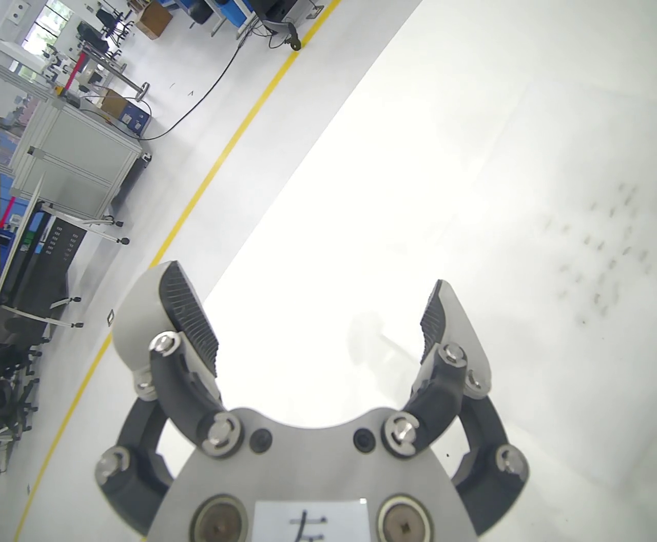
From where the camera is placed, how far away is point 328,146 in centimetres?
32.9

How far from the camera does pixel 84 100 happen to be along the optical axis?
6.991 feet

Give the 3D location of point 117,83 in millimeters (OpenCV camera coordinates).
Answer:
(-3158, -2930, 3533)

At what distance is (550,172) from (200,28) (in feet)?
12.96

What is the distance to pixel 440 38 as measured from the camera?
286 millimetres

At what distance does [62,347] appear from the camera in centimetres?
226.7

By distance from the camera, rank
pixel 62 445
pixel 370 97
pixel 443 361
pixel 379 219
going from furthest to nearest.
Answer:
pixel 62 445, pixel 370 97, pixel 379 219, pixel 443 361

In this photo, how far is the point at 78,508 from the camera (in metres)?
1.58

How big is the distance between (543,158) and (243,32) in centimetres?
287.3

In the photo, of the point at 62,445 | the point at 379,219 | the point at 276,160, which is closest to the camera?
the point at 379,219

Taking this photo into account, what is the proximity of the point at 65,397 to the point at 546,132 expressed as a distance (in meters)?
3.32

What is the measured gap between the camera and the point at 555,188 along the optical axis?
19.8cm

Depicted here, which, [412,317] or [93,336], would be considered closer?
[412,317]

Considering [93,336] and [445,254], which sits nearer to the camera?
[445,254]

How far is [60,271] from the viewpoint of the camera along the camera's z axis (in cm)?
195.4

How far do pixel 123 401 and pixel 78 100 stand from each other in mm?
2615

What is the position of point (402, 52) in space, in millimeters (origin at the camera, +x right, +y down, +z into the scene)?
(110, -289, 308)

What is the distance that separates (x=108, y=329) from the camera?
189.0 cm

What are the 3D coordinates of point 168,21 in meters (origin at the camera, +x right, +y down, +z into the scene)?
(-2.499, -4.125, 3.657)

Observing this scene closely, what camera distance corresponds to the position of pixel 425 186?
0.25 m

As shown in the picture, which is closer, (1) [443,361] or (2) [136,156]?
(1) [443,361]

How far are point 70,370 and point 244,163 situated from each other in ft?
8.06

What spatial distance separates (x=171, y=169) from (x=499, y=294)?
96.15 inches
